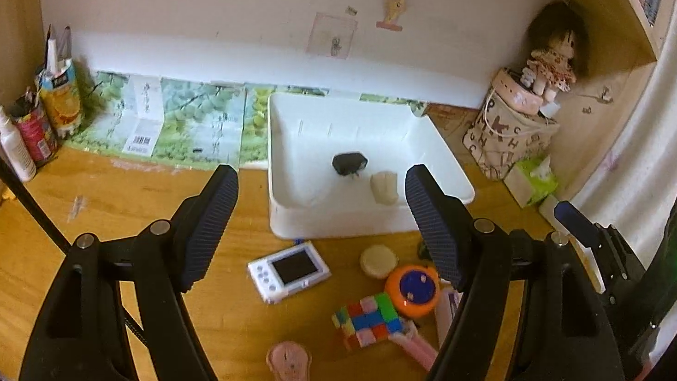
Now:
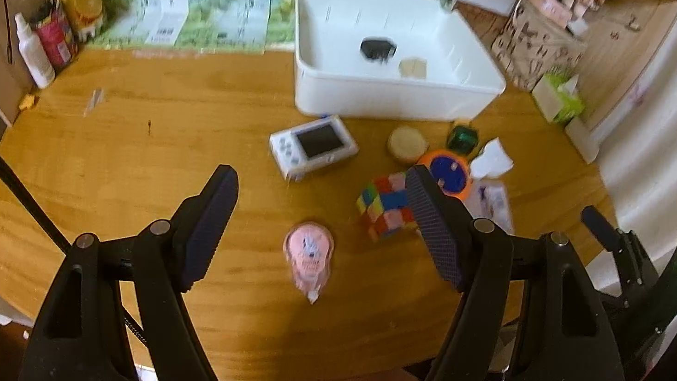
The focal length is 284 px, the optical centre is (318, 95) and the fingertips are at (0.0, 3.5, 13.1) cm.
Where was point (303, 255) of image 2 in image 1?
[285, 366]
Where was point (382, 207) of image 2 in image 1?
[354, 328]
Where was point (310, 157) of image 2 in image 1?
[286, 283]
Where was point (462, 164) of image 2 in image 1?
[432, 274]
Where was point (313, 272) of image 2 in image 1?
[295, 380]
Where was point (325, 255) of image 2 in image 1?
[304, 366]
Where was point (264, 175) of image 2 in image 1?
[244, 298]
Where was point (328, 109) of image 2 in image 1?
[301, 232]
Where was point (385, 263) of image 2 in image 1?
[360, 367]
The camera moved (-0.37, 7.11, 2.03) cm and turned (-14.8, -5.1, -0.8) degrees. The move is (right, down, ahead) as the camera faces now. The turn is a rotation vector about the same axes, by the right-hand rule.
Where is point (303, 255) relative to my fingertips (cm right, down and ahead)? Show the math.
Match in image 1: (285, 366)
Lens distortion: too large to triangulate
Depth by eye ~ 23.2 cm
Right of the camera ~ -1.4 cm
Down from the camera ~ 14.7 cm
Offset = (right, down, depth) - fingertips = (-1.4, 14.7, 23.2) - (0.0, 3.5, 13.1) = (-1.4, 11.2, 10.1) cm
Would the fingertips close on that exact spot? no
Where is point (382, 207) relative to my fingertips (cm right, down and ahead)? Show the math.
Match in image 1: (354, 328)
Lens distortion: too large to triangulate
Depth by eye ~ 24.0 cm
Right of the camera ~ 5.8 cm
Down from the camera ~ 10.2 cm
Offset = (right, down, depth) - fingertips = (5.8, 10.2, 24.0) - (0.0, 3.5, 13.1) = (5.8, 6.7, 10.9) cm
Would the fingertips close on that exact spot? no
